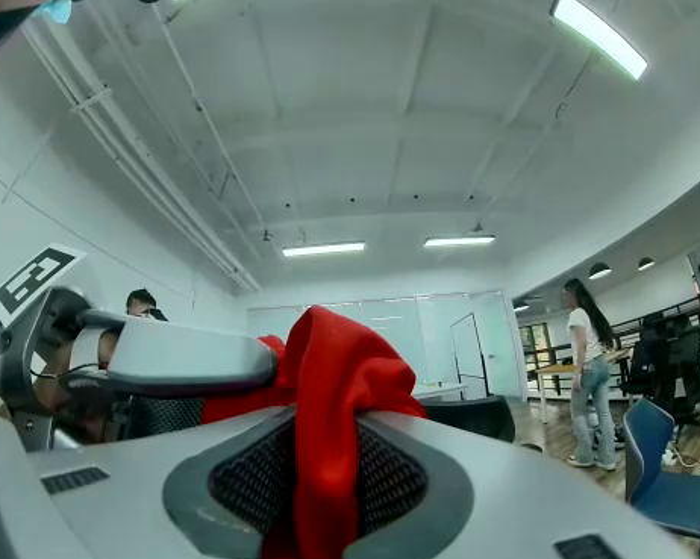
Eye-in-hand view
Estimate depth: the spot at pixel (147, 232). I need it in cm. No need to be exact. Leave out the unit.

200

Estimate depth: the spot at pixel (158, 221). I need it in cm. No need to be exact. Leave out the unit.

219

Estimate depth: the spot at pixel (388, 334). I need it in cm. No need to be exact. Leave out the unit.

417

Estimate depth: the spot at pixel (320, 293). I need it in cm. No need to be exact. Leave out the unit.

434

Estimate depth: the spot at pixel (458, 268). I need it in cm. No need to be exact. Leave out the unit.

469

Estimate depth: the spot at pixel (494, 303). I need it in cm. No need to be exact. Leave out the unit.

455

